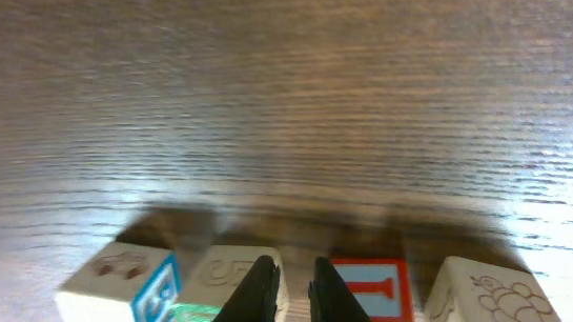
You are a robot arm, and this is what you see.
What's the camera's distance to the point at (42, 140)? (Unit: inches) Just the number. 5.4
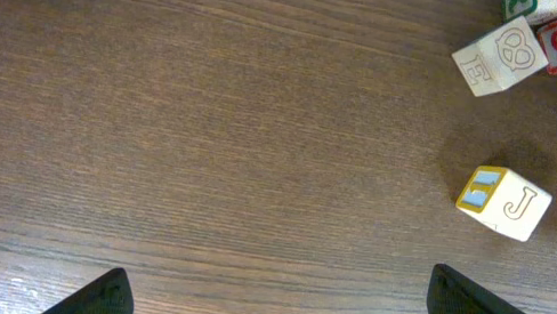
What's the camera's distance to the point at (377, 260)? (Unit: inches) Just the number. 9.1
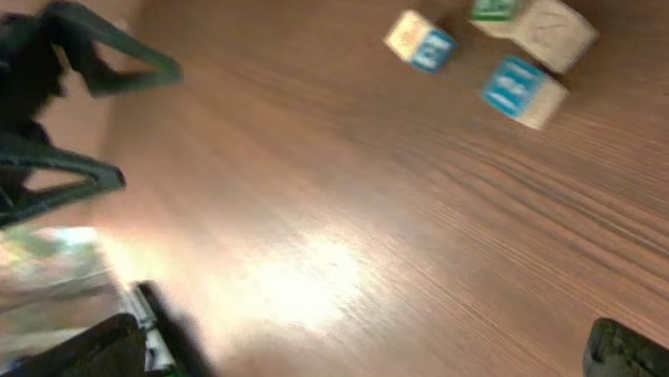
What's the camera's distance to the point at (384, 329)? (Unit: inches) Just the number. 14.1
